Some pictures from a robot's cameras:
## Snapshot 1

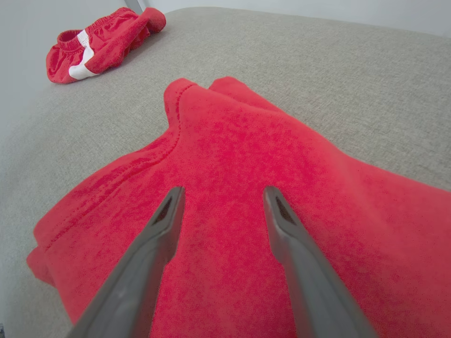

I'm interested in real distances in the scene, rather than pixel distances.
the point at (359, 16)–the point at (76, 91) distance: 44 cm
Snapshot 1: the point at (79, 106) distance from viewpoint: 27 cm
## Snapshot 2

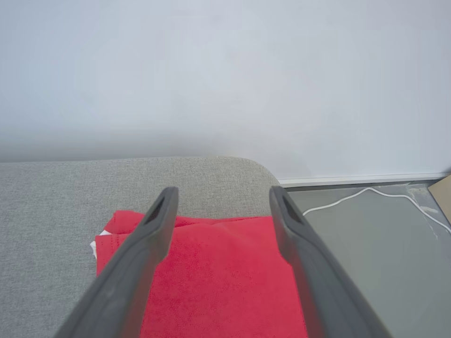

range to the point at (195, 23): 24 cm
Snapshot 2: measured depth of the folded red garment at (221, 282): 20 cm
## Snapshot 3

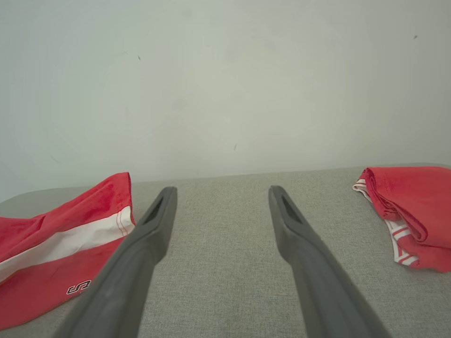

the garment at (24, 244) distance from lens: 24 cm
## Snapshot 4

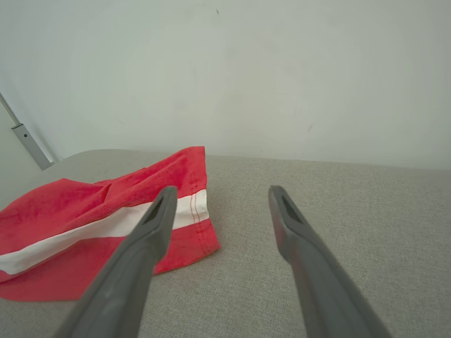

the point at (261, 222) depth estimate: 27 cm
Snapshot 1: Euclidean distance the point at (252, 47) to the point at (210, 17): 16 cm
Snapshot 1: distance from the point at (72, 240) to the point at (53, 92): 31 cm
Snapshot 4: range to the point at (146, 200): 23 cm
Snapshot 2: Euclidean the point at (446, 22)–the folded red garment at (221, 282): 43 cm
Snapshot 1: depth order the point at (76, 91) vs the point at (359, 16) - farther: The point at (359, 16)
